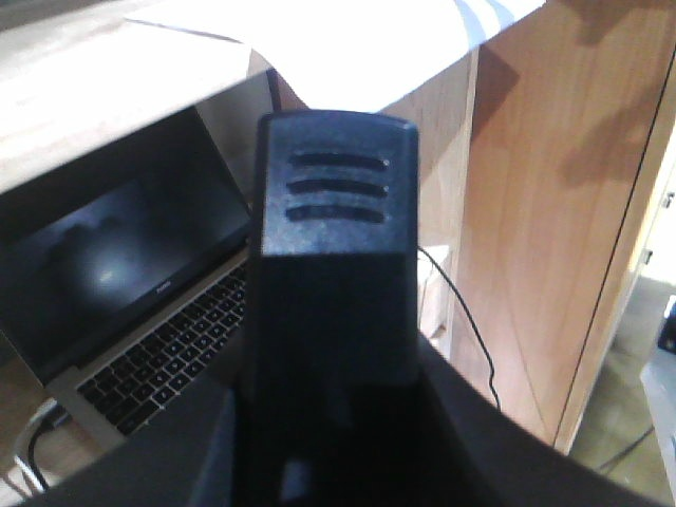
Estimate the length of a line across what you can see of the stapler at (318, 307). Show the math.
Physical size ≈ 3.0 cm
Opposite edges: (248, 306), (415, 310)
Apparent size = √((415 − 248)² + (310 − 306)²) = 167 px
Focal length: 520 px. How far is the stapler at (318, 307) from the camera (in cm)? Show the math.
Distance from the camera = focal length × physical size / apparent size = 520 × 3.0 / 167 = 9.3 cm
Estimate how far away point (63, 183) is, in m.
0.54
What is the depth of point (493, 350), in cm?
99.3
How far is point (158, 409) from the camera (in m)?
0.50
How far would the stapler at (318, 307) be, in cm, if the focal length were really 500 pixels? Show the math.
Distance from the camera = focal length × physical size / apparent size = 500 × 3.0 / 167 = 9.0 cm
